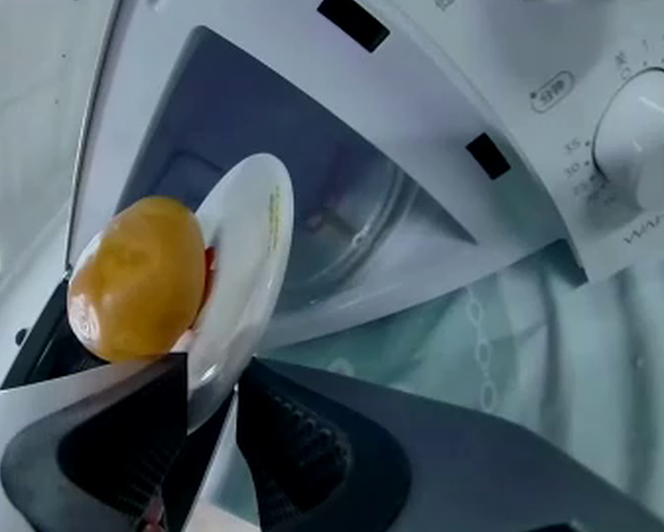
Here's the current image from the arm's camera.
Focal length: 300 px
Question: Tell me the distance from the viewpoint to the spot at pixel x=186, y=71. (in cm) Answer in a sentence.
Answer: The range from the camera to the spot at pixel x=186, y=71 is 9.3 centimetres.

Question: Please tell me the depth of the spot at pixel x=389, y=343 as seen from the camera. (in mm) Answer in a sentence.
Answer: The distance from the camera to the spot at pixel x=389, y=343 is 249 millimetres.

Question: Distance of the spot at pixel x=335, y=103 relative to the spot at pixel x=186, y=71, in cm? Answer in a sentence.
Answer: Between the spot at pixel x=186, y=71 and the spot at pixel x=335, y=103, the distance is 6.2 centimetres.

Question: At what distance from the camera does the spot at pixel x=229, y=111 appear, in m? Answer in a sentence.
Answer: From the viewpoint of this photo, the spot at pixel x=229, y=111 is 0.364 metres away.

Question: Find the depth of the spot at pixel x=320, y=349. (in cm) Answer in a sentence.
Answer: The spot at pixel x=320, y=349 sits 30.3 centimetres from the camera.

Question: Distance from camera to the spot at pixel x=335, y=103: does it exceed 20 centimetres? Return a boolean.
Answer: False

